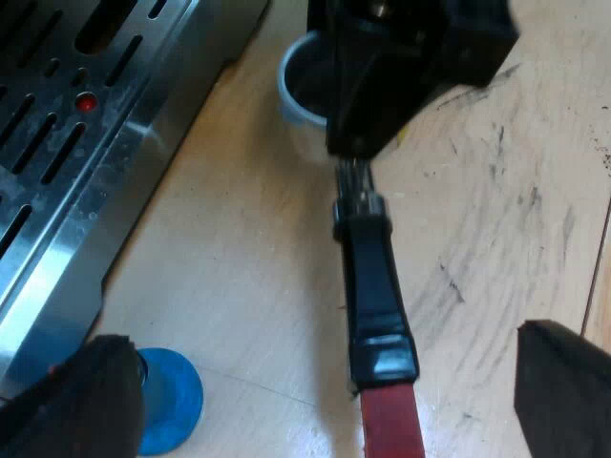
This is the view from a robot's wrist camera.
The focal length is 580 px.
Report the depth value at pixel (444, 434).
Its depth is about 11.3 in.

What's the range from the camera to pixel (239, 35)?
It's 14.2 in away.

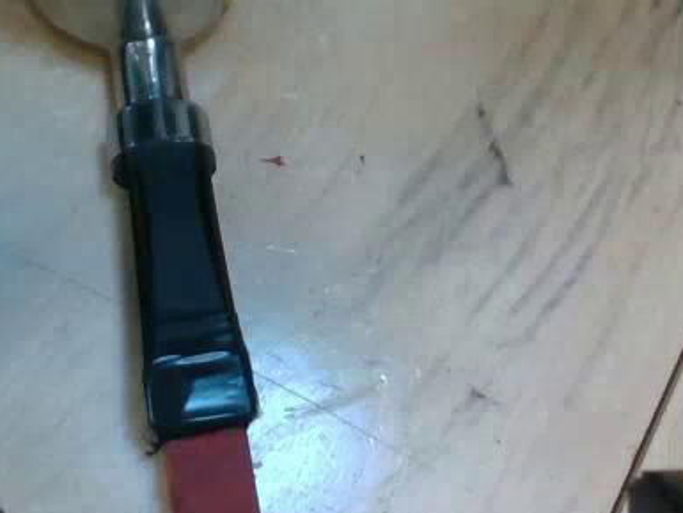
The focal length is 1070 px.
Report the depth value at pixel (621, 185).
Its depth is about 12.1 in.

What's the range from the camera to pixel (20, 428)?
It's 10.1 in away.

